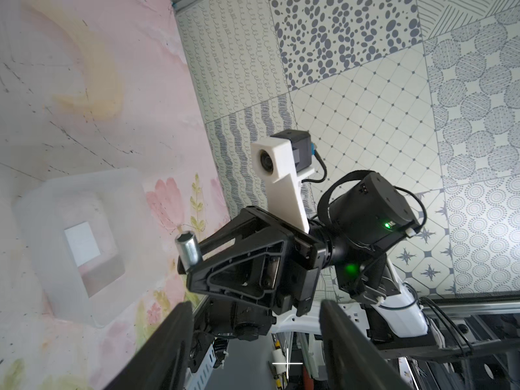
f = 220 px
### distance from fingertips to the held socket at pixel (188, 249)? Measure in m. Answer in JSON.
{"result_m": 0.077}

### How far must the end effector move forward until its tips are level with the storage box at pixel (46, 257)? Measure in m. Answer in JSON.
{"result_m": 0.105}

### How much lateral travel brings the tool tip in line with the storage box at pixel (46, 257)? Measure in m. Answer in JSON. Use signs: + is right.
{"right_m": -0.210}

